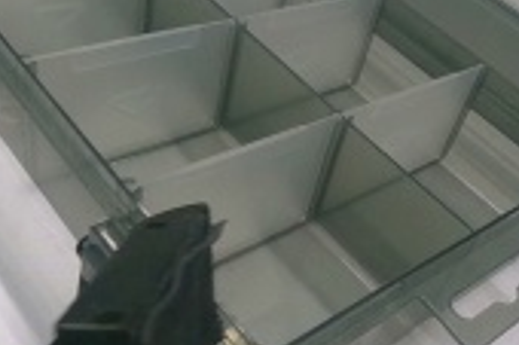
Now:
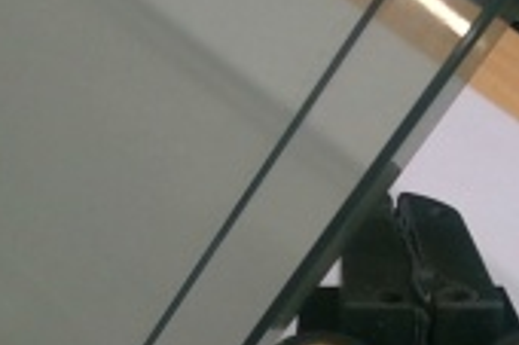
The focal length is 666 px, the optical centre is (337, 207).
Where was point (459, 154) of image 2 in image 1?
out of view
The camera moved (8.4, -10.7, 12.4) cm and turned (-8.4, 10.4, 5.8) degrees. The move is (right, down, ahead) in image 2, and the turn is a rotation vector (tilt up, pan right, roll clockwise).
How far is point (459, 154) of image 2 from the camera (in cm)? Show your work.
Match in image 1: out of view, so can't triangulate
Depth by eye ≈ 23.8 cm
